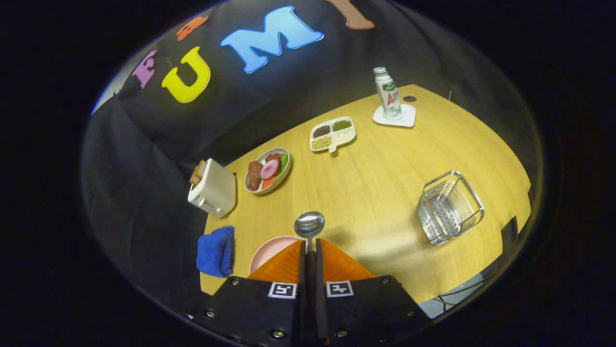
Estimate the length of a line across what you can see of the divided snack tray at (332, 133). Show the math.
Physical size ≈ 16.8 cm
Edge pixels: (309, 144), (355, 127)
Apparent size = √((355 - 309)² + (144 - 127)²) = 49 px
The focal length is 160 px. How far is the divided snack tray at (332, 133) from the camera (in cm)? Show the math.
Depth = focal length × physical size / apparent size = 160 × 16.8 / 49 = 54.9 cm
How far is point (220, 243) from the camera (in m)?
0.352
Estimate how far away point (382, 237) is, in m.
0.254
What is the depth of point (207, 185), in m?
0.431
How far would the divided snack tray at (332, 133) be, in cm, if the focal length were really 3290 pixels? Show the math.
Depth = focal length × physical size / apparent size = 3290 × 16.8 / 49 = 1128.0 cm
